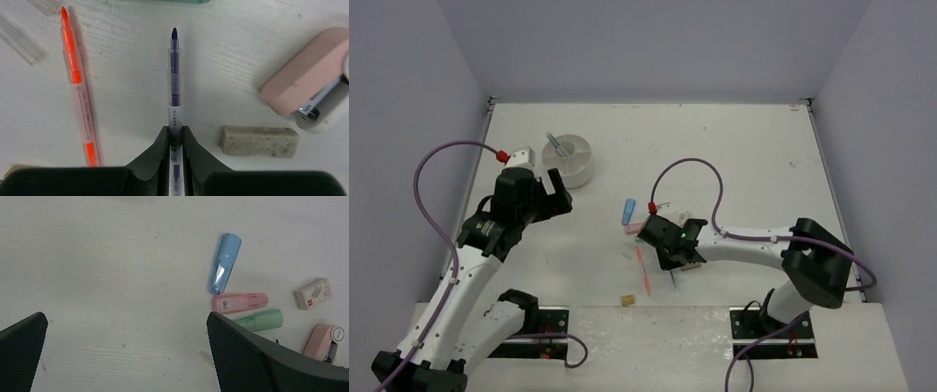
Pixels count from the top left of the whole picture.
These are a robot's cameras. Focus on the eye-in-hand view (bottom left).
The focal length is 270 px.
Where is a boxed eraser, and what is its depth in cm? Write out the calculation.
Location: (313, 293)
Endpoints: (296, 301), (330, 284)
Size in pixels = √((330 - 296)² + (301 - 284)²) = 38 px
True size ≈ 5.9 cm
Depth = focal length × true size / size in pixels = 270 × 5.9 / 38 = 41.9 cm
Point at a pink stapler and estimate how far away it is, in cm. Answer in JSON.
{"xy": [322, 341], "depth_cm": 39.5}
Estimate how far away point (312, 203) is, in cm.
41.6
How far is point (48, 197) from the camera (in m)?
0.312
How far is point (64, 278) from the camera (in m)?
0.319
